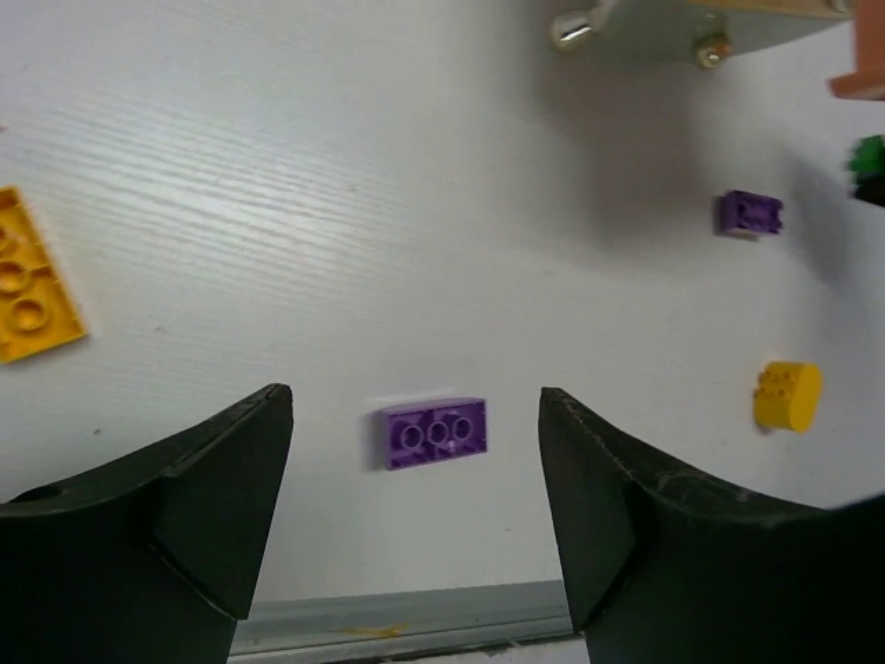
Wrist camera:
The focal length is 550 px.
Suppose the purple lego at (432, 432) slid a tiny bit right within the picture. Would its on-screen distance from the orange lego at (38, 314) grow?
Answer:
Yes
A person stands across from the camera looking straight at it. To that person, is the orange lego at (38, 314) on the right or left side of the purple lego at (432, 432)?
Answer:
Right
